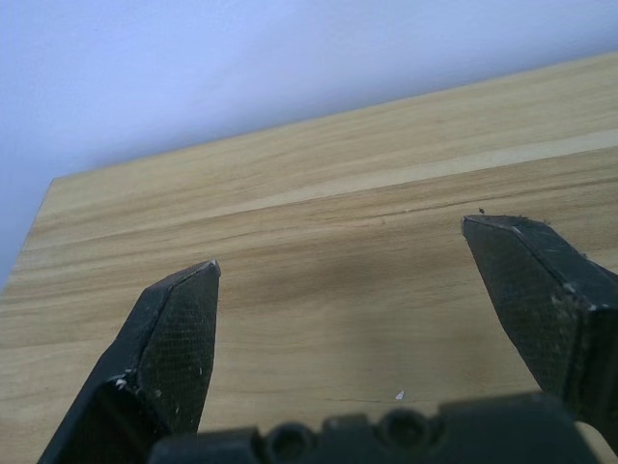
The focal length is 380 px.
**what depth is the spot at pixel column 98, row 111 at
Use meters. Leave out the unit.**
0.248

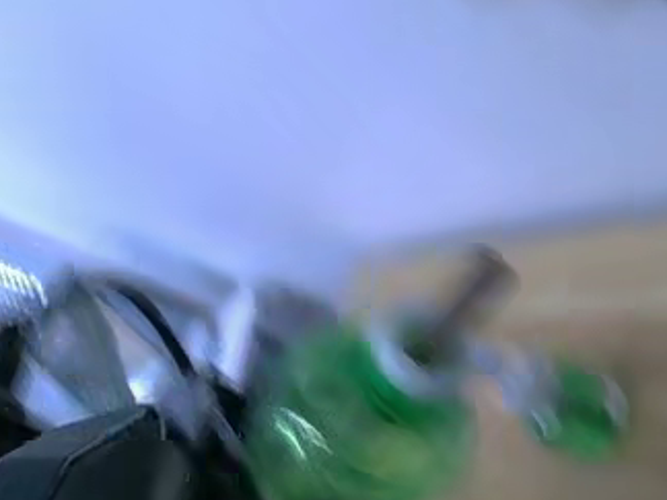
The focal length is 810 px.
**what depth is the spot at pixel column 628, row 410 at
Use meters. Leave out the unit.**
0.371

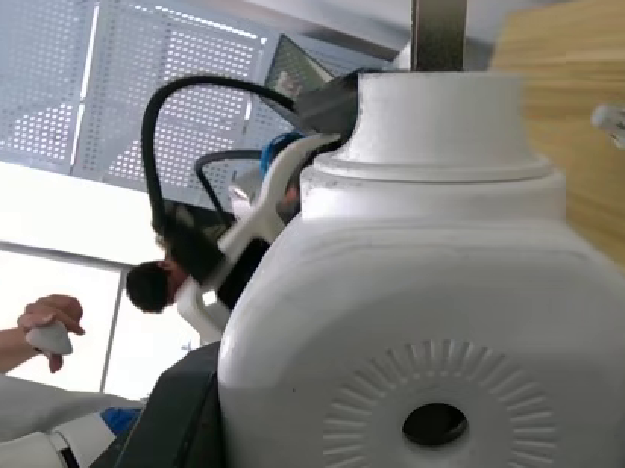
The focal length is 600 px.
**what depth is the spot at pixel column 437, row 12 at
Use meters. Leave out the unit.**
0.079

